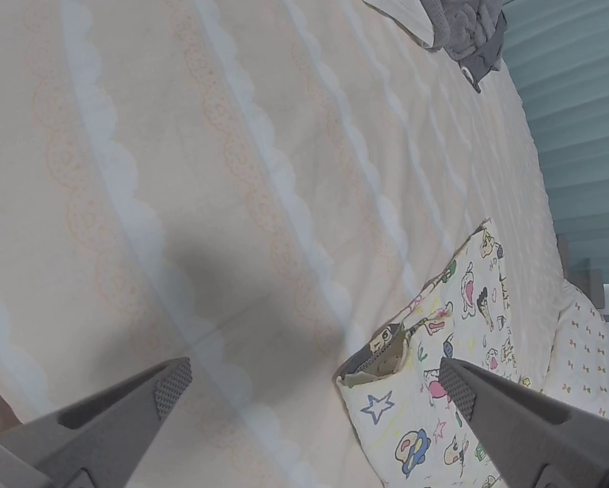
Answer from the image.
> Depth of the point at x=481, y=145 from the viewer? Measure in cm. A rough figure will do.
36cm from the camera.
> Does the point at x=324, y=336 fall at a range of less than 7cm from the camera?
no
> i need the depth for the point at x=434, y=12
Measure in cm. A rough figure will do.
The depth is 24cm.
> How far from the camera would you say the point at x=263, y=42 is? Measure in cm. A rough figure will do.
The depth is 14cm.
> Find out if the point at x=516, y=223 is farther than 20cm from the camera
yes
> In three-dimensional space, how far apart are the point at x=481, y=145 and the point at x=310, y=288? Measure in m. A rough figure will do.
I'd say 0.40m.
